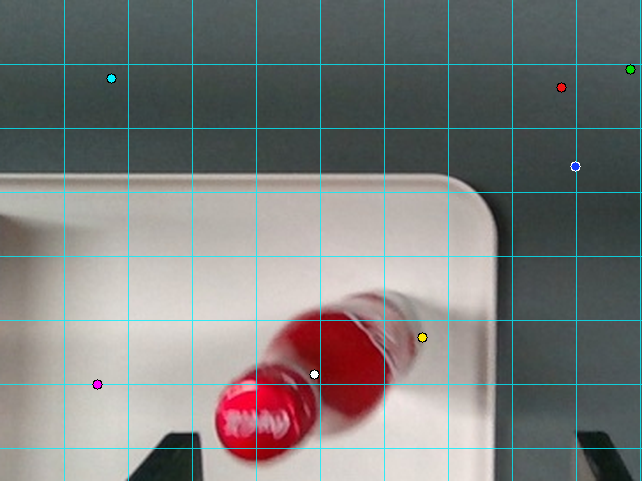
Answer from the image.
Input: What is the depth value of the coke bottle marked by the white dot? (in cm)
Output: 23.5 cm.
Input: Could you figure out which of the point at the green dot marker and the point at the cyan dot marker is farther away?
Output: The point at the cyan dot marker.
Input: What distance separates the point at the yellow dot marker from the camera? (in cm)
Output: 37.7 cm.
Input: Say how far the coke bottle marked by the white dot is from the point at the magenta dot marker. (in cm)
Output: 23.3 cm.
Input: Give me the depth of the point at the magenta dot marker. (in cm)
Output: 42.6 cm.
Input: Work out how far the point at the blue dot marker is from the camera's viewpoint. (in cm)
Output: 35.8 cm.
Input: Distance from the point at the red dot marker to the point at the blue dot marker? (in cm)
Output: 4.5 cm.
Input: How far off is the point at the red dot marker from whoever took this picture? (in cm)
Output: 36.0 cm.
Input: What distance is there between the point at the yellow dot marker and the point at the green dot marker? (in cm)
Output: 18.8 cm.
